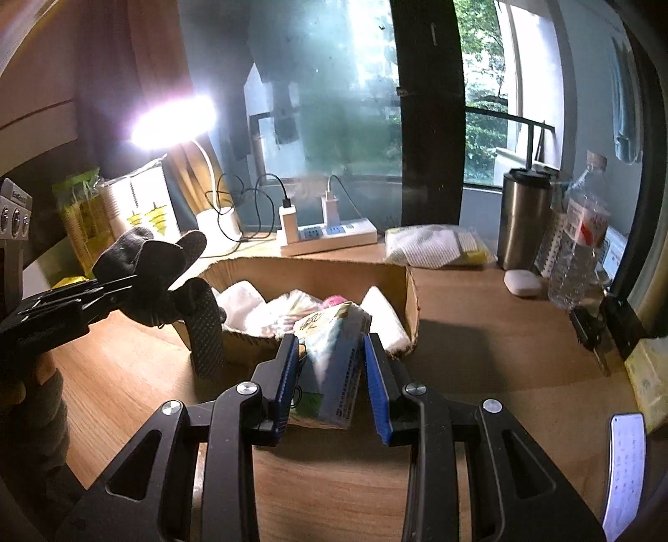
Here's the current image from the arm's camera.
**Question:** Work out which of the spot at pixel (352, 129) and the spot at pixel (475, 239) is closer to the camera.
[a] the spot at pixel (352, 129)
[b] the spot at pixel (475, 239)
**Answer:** b

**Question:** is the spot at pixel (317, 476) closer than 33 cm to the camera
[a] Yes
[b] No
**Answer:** a

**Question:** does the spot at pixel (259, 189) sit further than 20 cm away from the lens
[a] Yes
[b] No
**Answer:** a

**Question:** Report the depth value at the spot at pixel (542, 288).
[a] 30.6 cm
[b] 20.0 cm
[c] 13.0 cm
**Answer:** a

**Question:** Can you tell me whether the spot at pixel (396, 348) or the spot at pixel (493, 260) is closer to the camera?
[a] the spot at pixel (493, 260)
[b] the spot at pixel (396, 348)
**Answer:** b

